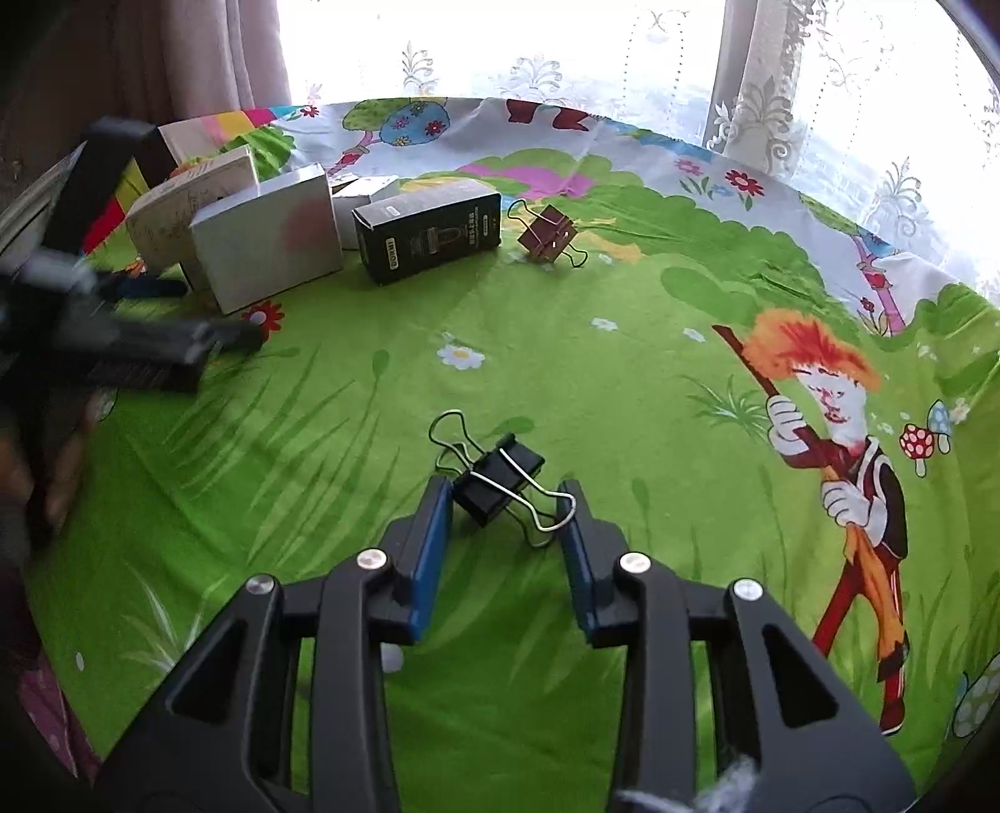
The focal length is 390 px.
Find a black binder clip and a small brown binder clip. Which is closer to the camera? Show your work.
Black binder clip: pixel (491, 481), depth ~ 11.1 cm
Small brown binder clip: pixel (547, 238), depth ~ 22.0 cm
Depths: 11.1 < 22.0
Answer: black binder clip
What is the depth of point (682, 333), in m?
0.190
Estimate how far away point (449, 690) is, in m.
0.086
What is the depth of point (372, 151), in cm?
39.0
